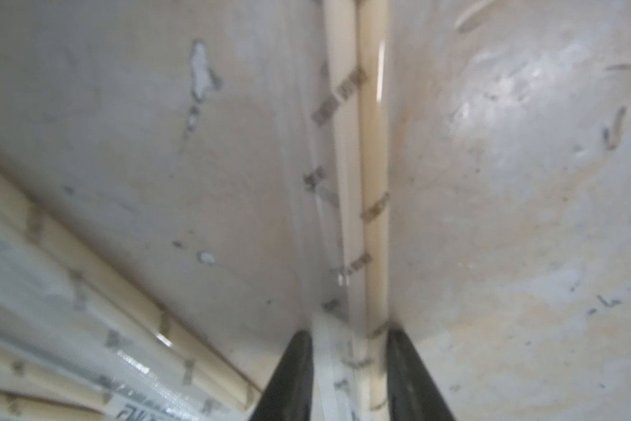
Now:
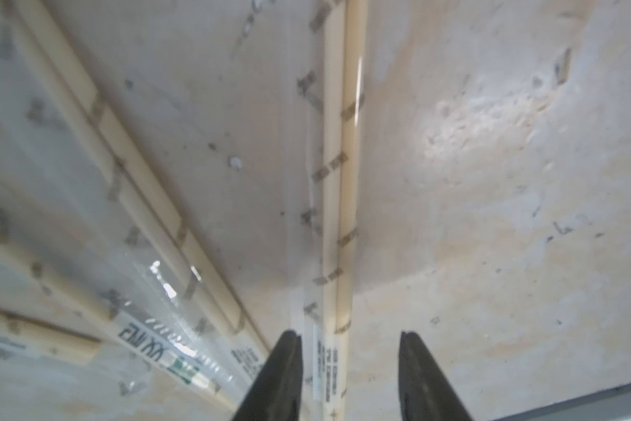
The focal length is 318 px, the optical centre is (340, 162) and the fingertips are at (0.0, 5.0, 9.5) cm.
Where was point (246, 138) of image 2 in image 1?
[214, 234]
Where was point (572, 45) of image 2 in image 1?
[627, 103]
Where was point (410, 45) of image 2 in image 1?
[402, 122]
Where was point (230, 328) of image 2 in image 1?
[239, 404]
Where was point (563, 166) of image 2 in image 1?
[612, 239]
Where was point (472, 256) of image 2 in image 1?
[495, 331]
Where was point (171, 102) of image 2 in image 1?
[121, 204]
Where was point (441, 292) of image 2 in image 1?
[460, 364]
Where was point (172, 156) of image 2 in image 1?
[135, 256]
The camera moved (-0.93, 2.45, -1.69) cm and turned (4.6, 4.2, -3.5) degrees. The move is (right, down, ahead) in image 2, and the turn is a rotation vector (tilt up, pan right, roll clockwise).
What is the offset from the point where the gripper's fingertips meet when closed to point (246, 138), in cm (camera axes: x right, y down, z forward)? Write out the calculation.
Same point in image 1: (214, 234)
Lens distortion: small
Corrected for the turn = (214, 234) rotated by (-4.6, -4.2, 3.5) degrees = (178, 255)
Disparity in y = 255 − 138 = 117 px
Pixels from centre = 255 − 162 = 93 px
Depth = (focal length × move down − pixels from centre × move ahead) / disparity = (318 × 2.45 − 93 × (-1.69)) / 117 = (779.1 − (-157.17)) / 117 = 936.27 / 117 = 8.0 cm
Right of the camera = (x − centre x) × depth / focal length = (246 − 340) × 8.0 / 318 = -2.4 cm
Down from the camera = (y − centre y) × depth / focal length = (138 − 162) × 8.0 / 318 = -0.6 cm
Offset = (right, down, depth) − fingertips = (-2.4, -0.6, 8.0) − (0.0, 5.0, 9.5) = (-2.4, -5.6, -1.5) cm
Would closing now pinch that exact spot? no
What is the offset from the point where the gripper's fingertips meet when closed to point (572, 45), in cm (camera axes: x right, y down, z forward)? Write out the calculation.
Same point in image 1: (627, 103)
Lens distortion: small
Corrected for the turn = (627, 103) rotated by (-4.6, -4.2, 3.5) degrees = (587, 147)
Disparity in y = 147 − 45 = 102 px
Pixels from centre = 147 − 162 = -15 px
Depth = (focal length × move down − pixels from centre × move ahead) / disparity = (318 × 2.45 − (-15) × (-1.69)) / 102 = (779.1 − 25.35) / 102 = 753.75 / 102 = 7.4 cm
Right of the camera = (x − centre x) × depth / focal length = (572 − 340) × 7.4 / 318 = 5.4 cm
Down from the camera = (y − centre y) × depth / focal length = (45 − 162) × 7.4 / 318 = -2.7 cm
Offset = (right, down, depth) − fingertips = (5.4, -2.7, 7.4) − (0.0, 5.0, 9.5) = (5.4, -7.7, -2.1) cm
Would closing now pinch that exact spot? no
